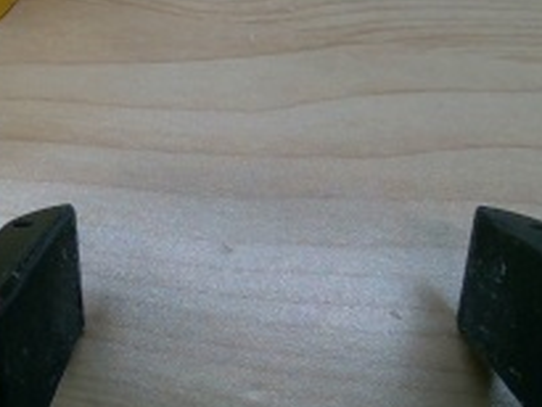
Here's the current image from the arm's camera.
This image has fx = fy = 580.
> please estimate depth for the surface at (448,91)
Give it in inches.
approximately 5.4 inches
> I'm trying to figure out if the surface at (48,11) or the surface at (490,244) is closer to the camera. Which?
the surface at (490,244)
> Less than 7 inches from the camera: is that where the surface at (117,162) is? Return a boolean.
true
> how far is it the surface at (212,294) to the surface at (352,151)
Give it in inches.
approximately 1.7 inches
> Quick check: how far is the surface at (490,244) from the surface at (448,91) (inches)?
approximately 2.3 inches
